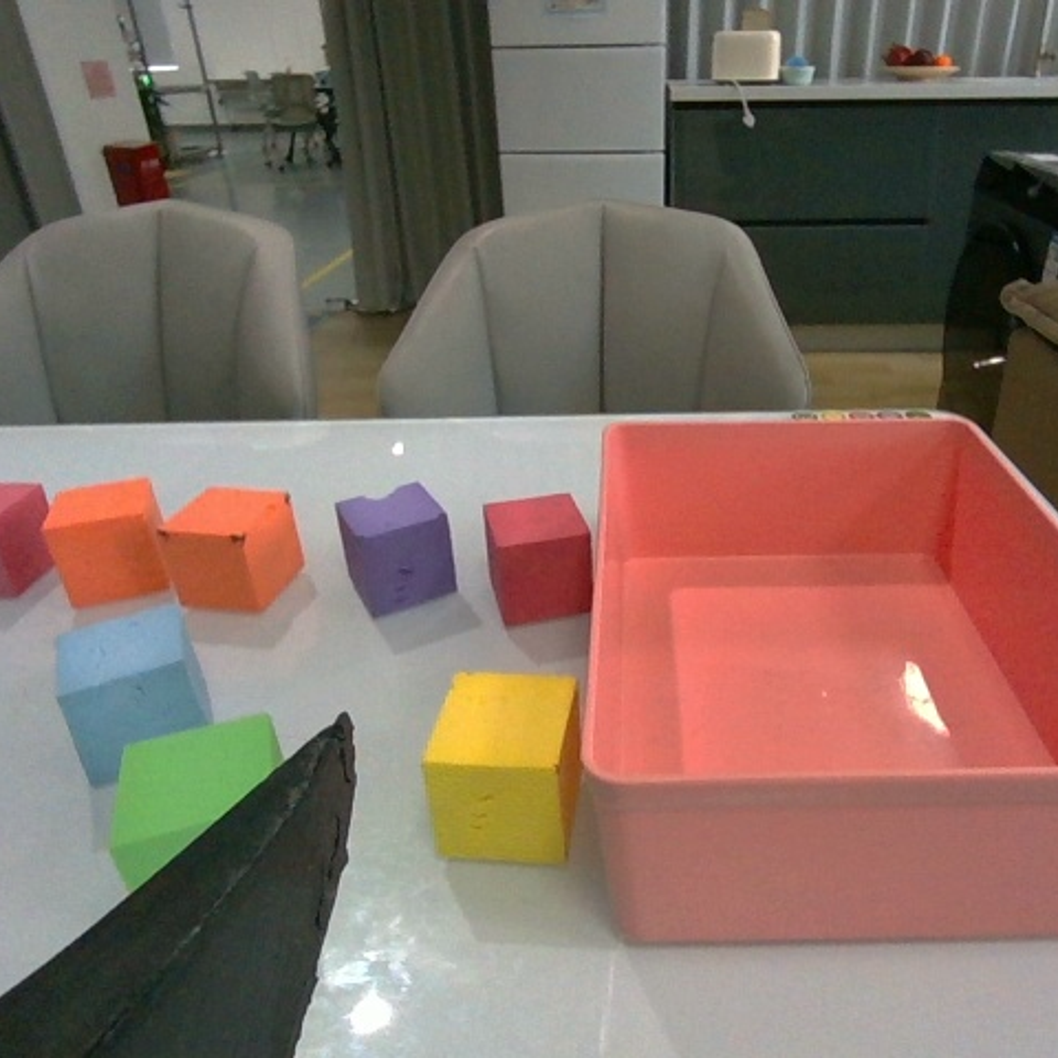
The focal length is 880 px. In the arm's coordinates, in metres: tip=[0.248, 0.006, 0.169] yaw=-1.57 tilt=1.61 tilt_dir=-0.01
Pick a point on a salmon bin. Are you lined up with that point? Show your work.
Salmon bin: pixel (854, 871)
Spot straight below the gripper: below the picture
Error right in the picture ≈ 0.080 m
Error up in the picture ≈ 0.163 m
Picture right, in the arm's axes = (cos(yaw), sin(yaw)) = (cos(-1.57), sin(-1.57)) = (0.001, -1.000)
Picture up, in the arm's axes = (-sin(yaw), cos(yaw)) = (1.000, 0.001)
Move = error right · picture right + error up · picture up = 0.080 · (0.001, -1.000) + 0.163 · (1.000, 0.001) = (0.163, -0.080) m
Target = tip + move = (0.248, 0.006) + (0.163, -0.080) = (0.411, -0.074) m
Length of the move = √(0.163² + (-0.080)²) = 0.182 m
Lined up (within 0.02 m)? 0.182 ≥ 0.02, so no
